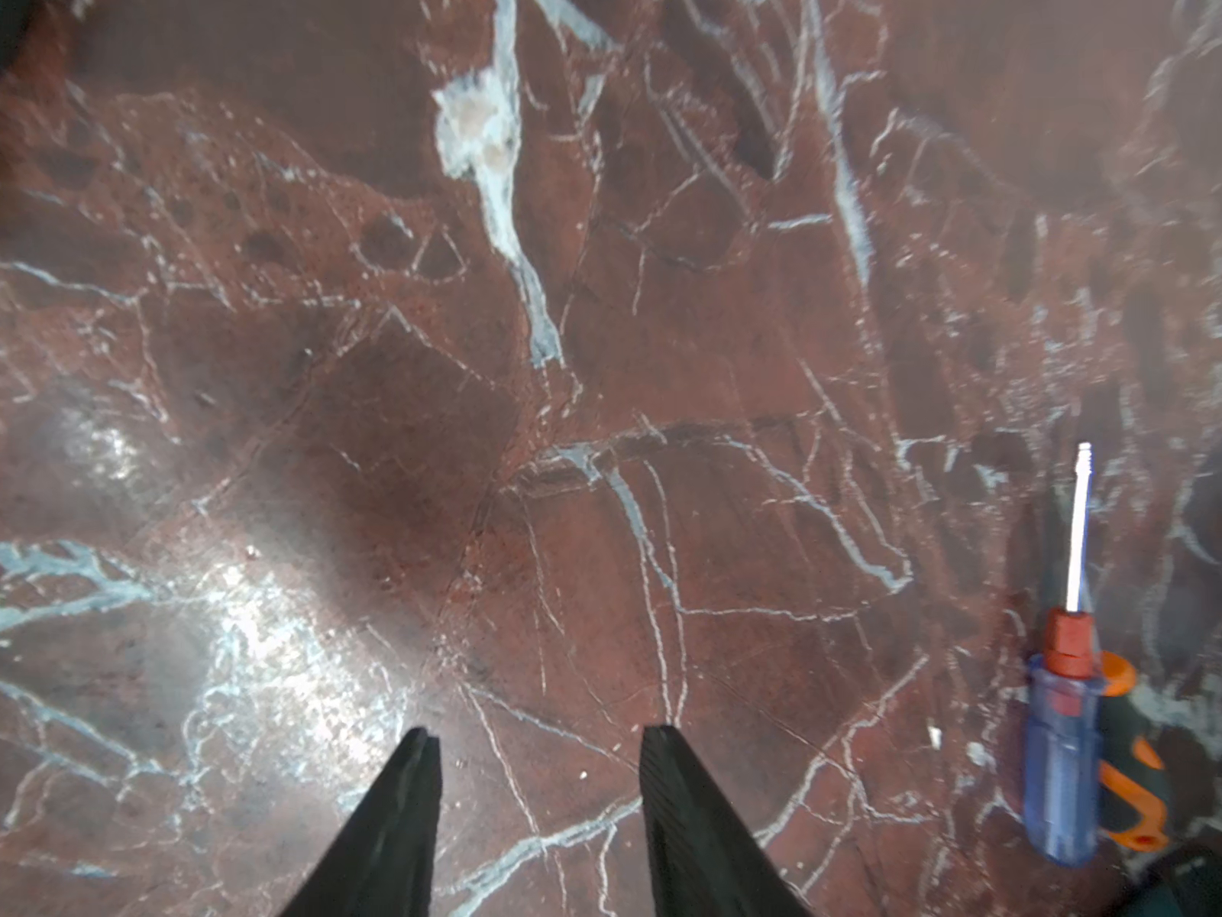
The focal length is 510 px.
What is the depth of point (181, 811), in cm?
12.6
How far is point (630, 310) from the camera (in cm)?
14.0
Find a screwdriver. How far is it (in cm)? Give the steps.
Location: (1062, 740)
Endpoints: (1058, 863), (1073, 502)
Apparent size = √((1073 − 1058)² + (863 − 502)²) = 361 px
True size ≈ 13.6 cm
Depth = focal length × true size ÷ apparent size = 510 × 13.6 ÷ 361 = 19.2 cm
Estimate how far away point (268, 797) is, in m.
0.131
